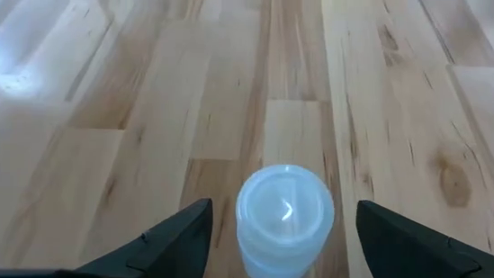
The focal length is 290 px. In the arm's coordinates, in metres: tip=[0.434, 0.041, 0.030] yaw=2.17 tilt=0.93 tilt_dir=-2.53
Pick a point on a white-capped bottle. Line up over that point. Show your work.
White-capped bottle: at (284, 222)
Where the gripper would land: (290, 214)
Offset right in the image ≈ -0.003 m
Offset up in the image ≈ -0.010 m
Image right, in the arm's axes = (cos(yaw), sin(yaw)) = (cos(2.17), sin(2.17)) = (-0.564, 0.826)
Image up, in the arm's axes = (-sin(yaw), cos(yaw)) = (-0.826, -0.564)
Move = offset right * image right + offset up * image up = -0.003 * (-0.564, 0.826) + (-0.010) * (-0.826, -0.564) = (0.010, 0.003) m
Goal = tip + move = (0.434, 0.041) + (0.010, 0.003) = (0.444, 0.044) m
Distance to move = sqrt(0.010^2 + 0.003^2) = 0.010 m
Already lined up (within 0.02 m)? 0.010 < 0.02, so yes
